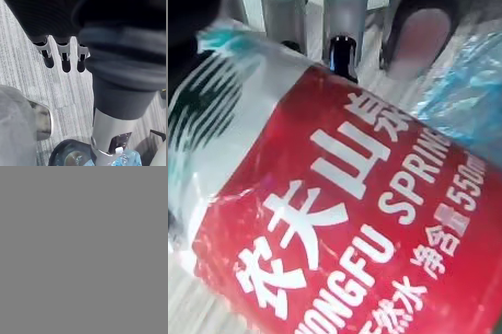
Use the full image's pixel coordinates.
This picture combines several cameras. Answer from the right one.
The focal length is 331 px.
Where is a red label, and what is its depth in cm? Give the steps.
Position in the image: (368, 230)
Endpoints: (234, 173), (495, 325)
Apparent span = √((495 - 234)² + (325 - 173)²) = 302 px
Physical span ≈ 5.7 cm
Distance = focal length · physical span / apparent span = 331 · 5.7 / 302 = 6.2 cm
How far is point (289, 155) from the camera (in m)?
0.072
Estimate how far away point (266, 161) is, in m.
0.072
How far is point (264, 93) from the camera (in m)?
0.077
